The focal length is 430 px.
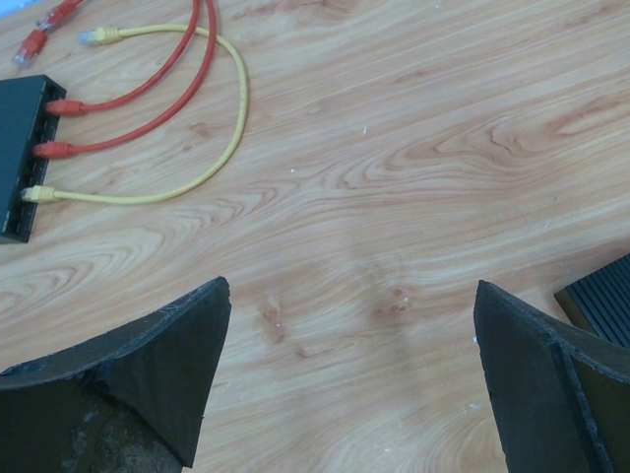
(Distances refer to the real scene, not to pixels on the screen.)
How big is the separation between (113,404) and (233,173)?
0.29 m

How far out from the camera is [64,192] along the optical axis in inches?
15.14

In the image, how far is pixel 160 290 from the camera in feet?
1.12

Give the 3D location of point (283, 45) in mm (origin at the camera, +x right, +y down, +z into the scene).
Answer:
(-27, -168, 380)

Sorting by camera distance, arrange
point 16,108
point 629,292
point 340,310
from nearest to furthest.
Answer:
1. point 629,292
2. point 340,310
3. point 16,108

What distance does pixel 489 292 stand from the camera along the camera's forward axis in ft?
0.43

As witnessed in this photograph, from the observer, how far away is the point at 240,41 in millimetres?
396

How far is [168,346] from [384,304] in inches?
7.89

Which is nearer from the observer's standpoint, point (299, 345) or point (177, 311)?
point (177, 311)

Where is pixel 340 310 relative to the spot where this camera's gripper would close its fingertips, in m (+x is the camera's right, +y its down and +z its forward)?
(0.005, 0.033, 0.145)

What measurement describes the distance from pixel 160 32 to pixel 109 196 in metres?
0.17

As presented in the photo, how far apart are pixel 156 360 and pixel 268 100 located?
1.002 ft

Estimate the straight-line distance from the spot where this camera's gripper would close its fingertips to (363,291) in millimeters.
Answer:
146

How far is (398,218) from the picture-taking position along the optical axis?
30.0 cm

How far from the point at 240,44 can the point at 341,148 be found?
151 millimetres

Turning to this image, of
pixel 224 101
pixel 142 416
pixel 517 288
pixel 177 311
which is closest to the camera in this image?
pixel 142 416

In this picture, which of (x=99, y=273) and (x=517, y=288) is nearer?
(x=517, y=288)

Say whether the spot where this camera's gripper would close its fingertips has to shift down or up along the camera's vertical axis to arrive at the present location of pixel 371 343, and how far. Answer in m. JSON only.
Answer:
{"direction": "down", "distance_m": 0.052}

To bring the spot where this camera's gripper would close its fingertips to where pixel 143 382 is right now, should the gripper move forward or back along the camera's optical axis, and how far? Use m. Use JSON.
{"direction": "back", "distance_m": 0.058}

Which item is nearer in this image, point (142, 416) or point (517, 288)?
point (142, 416)

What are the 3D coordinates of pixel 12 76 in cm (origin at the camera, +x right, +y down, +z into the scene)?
(-31.5, -16.7, 47.3)

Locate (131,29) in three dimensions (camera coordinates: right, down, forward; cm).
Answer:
(-18.1, -20.6, 44.0)

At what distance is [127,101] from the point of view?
1.357 ft

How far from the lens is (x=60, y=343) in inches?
14.03

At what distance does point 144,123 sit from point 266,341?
0.23 metres

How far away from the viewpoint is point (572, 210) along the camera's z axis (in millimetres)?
265

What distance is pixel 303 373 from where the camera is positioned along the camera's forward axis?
288 mm
